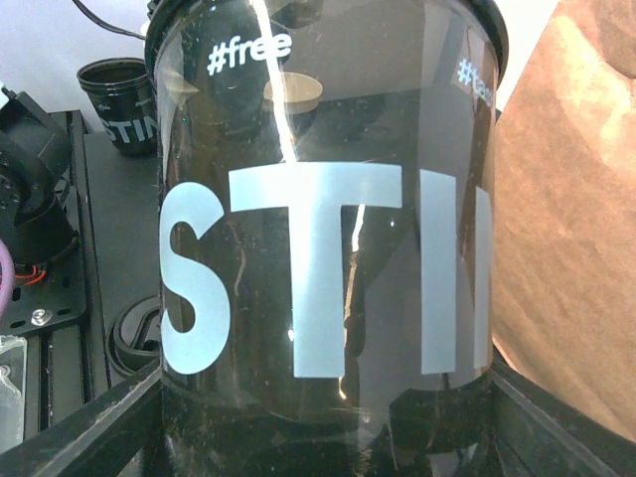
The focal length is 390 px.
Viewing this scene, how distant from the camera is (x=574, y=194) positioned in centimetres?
26.3

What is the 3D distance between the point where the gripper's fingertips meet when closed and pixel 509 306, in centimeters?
29.0

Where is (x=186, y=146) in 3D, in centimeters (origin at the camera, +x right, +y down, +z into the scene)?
(-2.3, -1.7, 6.9)

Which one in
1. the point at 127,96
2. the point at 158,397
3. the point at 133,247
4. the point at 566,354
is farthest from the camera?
the point at 127,96

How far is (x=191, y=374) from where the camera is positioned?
6.5 centimetres

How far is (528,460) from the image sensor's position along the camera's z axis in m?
0.066

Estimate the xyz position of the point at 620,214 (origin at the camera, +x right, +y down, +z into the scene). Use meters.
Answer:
(0.189, -0.016, 0.237)

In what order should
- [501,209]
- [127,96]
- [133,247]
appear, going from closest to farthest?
[501,209] → [133,247] → [127,96]

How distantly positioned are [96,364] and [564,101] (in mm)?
408

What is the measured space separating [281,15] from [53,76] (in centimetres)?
65.6

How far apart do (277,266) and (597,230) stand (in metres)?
0.272

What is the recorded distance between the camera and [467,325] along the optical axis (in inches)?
2.67

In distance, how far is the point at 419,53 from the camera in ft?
0.209

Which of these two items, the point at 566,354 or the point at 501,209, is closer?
the point at 566,354

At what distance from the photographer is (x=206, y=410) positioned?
6.2 centimetres

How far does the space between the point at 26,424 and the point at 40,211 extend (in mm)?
173

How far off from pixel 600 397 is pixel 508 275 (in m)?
0.106

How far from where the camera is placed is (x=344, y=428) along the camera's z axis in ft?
0.185

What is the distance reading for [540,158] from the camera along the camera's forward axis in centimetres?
28.8

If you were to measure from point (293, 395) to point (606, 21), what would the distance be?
299 mm

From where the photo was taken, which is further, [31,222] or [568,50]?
[31,222]

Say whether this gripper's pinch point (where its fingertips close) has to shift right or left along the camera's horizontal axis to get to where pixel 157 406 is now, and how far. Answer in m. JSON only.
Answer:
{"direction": "left", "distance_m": 0.034}

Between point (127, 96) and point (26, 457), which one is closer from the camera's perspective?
point (26, 457)

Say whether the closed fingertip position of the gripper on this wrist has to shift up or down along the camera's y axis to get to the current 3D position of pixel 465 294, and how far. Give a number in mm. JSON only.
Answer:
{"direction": "up", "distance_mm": 24}

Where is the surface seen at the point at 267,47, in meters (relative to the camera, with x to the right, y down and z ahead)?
(-0.007, -0.030, 0.061)

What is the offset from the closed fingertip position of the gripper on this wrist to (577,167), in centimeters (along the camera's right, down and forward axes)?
(17.5, -8.2, 16.4)

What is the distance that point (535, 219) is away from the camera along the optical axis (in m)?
0.296
